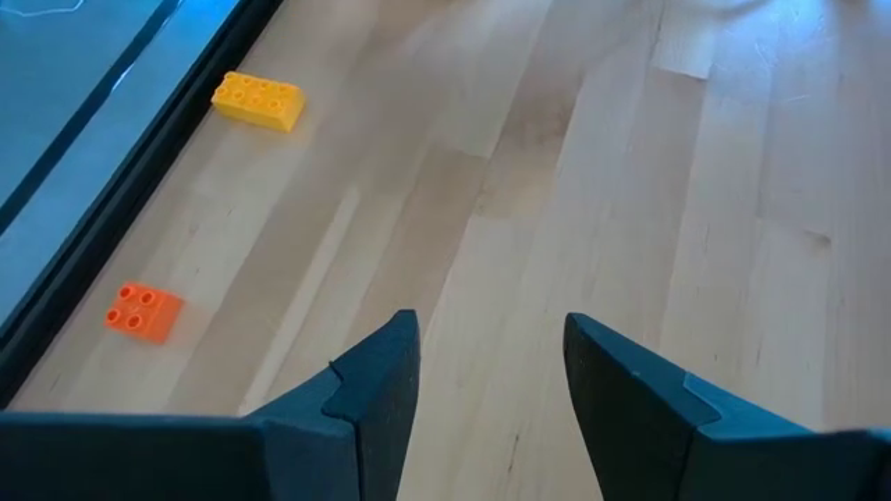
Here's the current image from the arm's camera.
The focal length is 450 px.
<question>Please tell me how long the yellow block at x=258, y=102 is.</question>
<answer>~0.071 m</answer>
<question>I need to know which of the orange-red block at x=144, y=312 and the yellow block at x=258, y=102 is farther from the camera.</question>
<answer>the yellow block</answer>
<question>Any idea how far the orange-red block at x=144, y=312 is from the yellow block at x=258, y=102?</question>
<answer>~0.177 m</answer>
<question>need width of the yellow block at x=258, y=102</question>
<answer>~0.039 m</answer>
